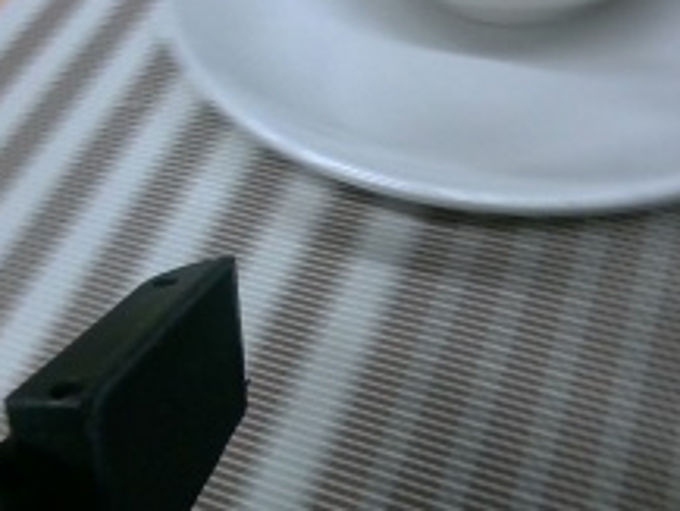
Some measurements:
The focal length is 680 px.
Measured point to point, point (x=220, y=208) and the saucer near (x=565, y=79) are 0.088 meters apart.
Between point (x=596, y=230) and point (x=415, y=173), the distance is 0.041 meters.
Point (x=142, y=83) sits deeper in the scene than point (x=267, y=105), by 0.032 meters.
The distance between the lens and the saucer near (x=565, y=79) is 0.160 meters.
